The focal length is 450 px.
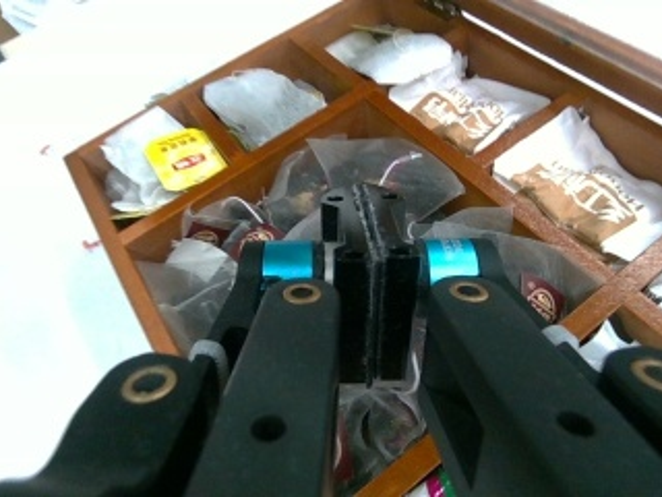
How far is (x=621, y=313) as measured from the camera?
0.445 ft

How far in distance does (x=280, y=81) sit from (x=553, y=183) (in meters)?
0.13

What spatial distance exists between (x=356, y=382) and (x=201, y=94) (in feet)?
0.57

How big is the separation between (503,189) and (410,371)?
8.9 cm

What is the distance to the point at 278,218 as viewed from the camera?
173 mm

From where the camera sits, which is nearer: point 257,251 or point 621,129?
point 257,251

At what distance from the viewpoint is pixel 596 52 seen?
0.545 ft

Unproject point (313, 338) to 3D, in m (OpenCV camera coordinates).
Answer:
(-0.003, 0.013, 0.066)

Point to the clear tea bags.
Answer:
(423, 170)

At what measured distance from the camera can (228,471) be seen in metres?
0.04

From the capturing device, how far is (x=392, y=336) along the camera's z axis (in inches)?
3.77

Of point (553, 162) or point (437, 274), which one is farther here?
point (553, 162)

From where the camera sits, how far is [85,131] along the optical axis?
296 millimetres

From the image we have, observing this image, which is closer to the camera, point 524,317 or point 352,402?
point 524,317

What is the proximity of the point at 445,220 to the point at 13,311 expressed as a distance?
0.727 feet

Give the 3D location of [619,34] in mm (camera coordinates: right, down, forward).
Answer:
(173, -128, 271)

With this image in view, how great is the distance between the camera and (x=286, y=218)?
172 millimetres

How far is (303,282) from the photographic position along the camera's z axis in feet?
0.26
